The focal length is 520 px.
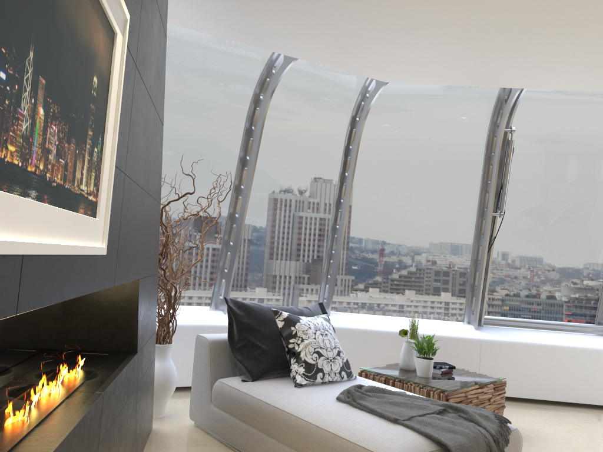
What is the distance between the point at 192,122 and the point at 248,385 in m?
2.58

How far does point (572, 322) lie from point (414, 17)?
13.7 feet

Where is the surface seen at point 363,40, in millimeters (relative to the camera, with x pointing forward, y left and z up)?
(3714, -438, 1317)

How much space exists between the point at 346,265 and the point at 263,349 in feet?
8.12

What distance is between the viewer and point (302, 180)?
563 centimetres

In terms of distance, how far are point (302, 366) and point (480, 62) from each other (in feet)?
8.54

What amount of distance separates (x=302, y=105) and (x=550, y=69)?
91.6 inches

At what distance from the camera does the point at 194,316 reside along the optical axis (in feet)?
16.8

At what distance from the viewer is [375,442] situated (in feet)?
8.60

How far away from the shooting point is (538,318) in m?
5.97

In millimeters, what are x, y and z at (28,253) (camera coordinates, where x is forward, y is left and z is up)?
(1015, 530, -54)

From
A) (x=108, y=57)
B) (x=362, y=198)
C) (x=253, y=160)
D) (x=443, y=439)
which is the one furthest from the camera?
(x=362, y=198)

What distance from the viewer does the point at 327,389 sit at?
3.54 m

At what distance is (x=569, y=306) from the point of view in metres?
5.91

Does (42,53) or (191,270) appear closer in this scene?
(42,53)

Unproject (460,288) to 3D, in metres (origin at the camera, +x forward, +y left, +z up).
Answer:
(5.98, -1.82, -0.71)

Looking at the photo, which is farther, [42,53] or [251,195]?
[251,195]

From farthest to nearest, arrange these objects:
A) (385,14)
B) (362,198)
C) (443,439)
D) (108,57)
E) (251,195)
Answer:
(362,198) > (251,195) > (385,14) > (443,439) > (108,57)

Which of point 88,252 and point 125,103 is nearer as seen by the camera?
point 88,252

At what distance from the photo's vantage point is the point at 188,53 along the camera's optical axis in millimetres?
4626

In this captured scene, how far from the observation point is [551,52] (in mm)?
3668

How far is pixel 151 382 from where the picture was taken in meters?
3.54

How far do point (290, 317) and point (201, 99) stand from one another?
2.34m
